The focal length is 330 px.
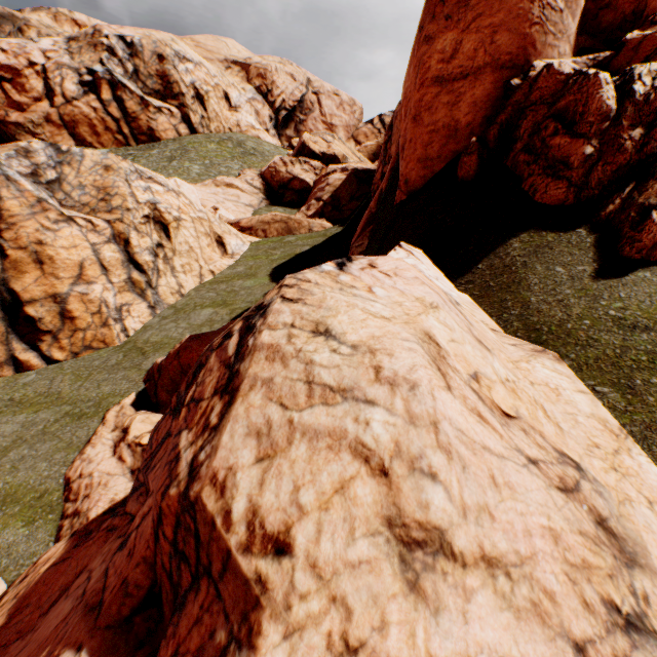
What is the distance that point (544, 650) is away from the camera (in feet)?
5.63

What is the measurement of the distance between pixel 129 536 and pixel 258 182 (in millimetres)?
34911

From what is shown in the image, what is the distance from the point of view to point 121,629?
7.56 ft

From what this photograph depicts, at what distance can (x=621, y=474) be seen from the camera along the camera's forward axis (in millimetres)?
2779

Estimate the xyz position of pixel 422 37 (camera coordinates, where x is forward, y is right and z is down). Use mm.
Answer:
(8078, 2310, -7157)

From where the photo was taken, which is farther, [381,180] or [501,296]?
[381,180]

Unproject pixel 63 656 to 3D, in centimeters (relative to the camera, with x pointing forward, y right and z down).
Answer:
(230, -186, 230)

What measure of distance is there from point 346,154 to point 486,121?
105 feet

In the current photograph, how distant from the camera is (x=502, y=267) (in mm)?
5547

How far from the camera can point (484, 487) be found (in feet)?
6.83

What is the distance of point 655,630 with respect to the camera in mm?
1943

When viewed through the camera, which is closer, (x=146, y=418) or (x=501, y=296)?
(x=501, y=296)

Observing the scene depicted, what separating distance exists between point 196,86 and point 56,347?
55.0 meters

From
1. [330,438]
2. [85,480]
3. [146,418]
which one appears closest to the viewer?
[330,438]

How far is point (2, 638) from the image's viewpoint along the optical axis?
4.33 metres

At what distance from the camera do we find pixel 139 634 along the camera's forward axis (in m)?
2.30

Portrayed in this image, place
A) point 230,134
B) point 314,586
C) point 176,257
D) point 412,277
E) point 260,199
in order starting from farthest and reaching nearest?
point 230,134
point 260,199
point 176,257
point 412,277
point 314,586

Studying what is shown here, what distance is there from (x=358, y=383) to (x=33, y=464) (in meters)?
10.1

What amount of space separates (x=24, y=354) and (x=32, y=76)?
50256mm

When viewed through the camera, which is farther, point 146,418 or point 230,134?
point 230,134

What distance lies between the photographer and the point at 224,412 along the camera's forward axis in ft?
7.85

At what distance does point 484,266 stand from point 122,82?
57724mm

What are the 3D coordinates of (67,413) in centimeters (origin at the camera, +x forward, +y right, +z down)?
(977, -777, 252)
